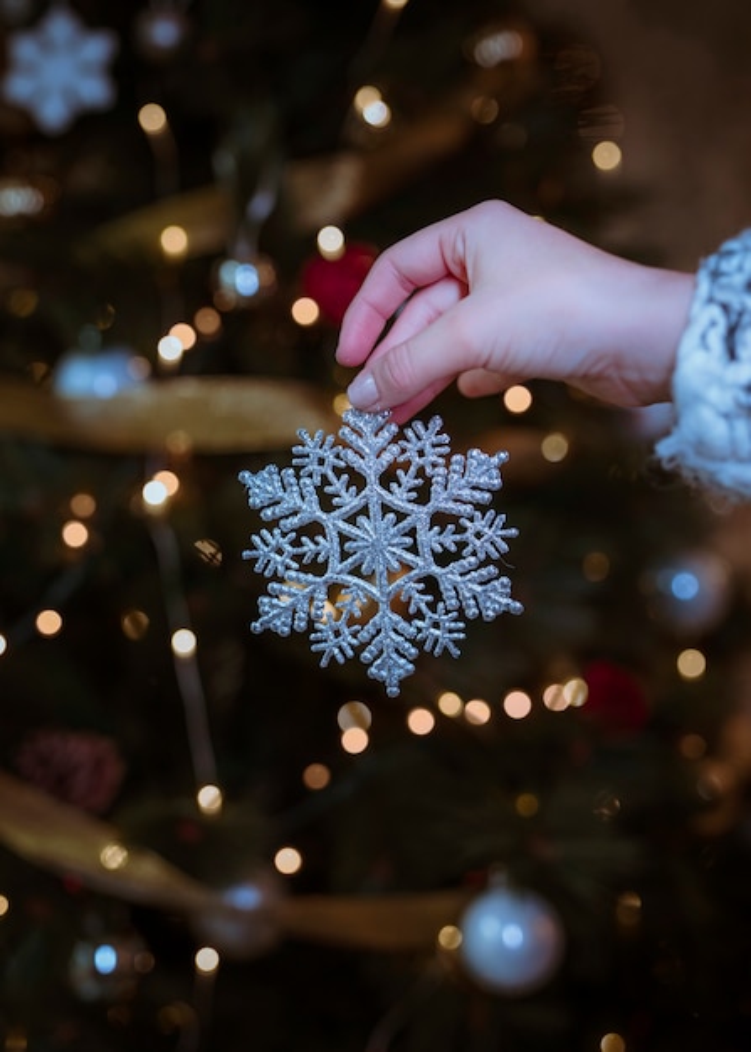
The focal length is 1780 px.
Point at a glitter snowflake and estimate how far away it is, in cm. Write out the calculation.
Position in the image: (378, 545)
Endpoints: (254, 535), (503, 555)
Span in pixels = sqrt((503 - 254)^2 + (555 - 535)^2) = 250 px
True span: about 9.5 cm
Distance = focal length * true span / span in pixels = 1780 * 9.5 / 250 = 67.6 cm
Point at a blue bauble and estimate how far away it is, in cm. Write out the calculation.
Position in the image: (511, 940)
Endpoints: (486, 891), (535, 988)
Span in pixels = sqrt((535 - 486)^2 + (988 - 891)^2) = 109 px
True span: about 6.5 cm
Distance = focal length * true span / span in pixels = 1780 * 6.5 / 109 = 106.1 cm
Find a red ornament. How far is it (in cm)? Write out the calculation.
Position in the image: (336, 279)
Endpoints: (316, 301), (367, 246)
Span in pixels = sqrt((367 - 316)^2 + (301 - 246)^2) = 75 px
True span: about 4.3 cm
Distance = focal length * true span / span in pixels = 1780 * 4.3 / 75 = 102.1 cm
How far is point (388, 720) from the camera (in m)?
1.196
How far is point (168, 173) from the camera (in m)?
1.181
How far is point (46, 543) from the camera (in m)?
1.097
